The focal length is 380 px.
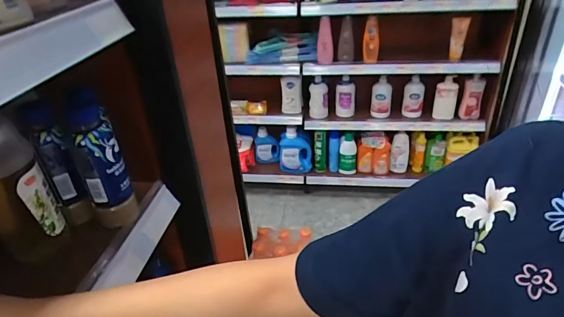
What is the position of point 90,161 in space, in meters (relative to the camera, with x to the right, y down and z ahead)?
(-0.229, 0.003, 0.453)

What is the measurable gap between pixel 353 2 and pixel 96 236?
4.390ft

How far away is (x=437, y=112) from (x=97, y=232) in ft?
6.21

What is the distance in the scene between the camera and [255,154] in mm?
2449

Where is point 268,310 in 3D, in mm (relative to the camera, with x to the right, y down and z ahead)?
(-12, 139, 347)

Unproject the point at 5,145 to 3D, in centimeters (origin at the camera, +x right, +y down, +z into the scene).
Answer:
(-29.3, -1.4, 40.2)

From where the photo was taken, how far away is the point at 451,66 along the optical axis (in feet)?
5.94

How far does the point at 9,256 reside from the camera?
0.53m

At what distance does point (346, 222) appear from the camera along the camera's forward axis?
2280 mm

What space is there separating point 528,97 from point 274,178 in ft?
4.59

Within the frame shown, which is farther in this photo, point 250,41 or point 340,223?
point 340,223

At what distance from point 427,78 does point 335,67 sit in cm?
51.5

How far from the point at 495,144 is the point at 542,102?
1.86 metres

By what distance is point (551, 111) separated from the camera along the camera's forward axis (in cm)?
175.4

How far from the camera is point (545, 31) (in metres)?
1.51

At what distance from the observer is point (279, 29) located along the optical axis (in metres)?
1.65

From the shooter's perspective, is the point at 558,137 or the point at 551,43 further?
the point at 551,43

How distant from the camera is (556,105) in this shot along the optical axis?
1736mm

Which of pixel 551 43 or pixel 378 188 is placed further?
pixel 378 188

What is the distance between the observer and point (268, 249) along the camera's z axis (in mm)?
1047

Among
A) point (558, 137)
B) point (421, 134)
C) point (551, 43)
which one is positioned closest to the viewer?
point (558, 137)

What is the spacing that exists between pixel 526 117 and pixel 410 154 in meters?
0.60

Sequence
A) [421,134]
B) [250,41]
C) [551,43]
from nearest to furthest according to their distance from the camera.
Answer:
[551,43], [250,41], [421,134]
